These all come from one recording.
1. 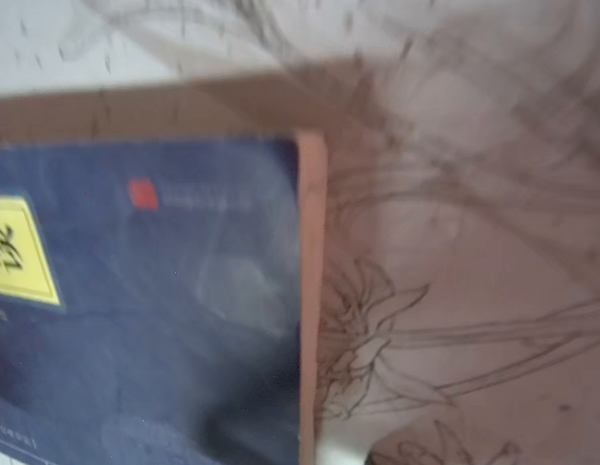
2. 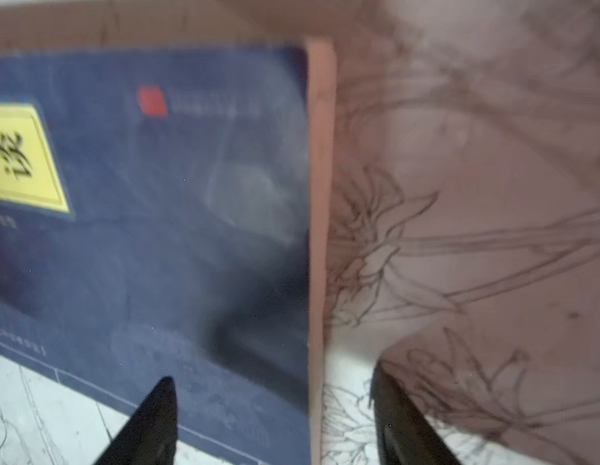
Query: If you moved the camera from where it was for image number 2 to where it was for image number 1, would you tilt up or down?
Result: up
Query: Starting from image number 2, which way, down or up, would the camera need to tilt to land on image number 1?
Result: up
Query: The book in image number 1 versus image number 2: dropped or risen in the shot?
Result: dropped
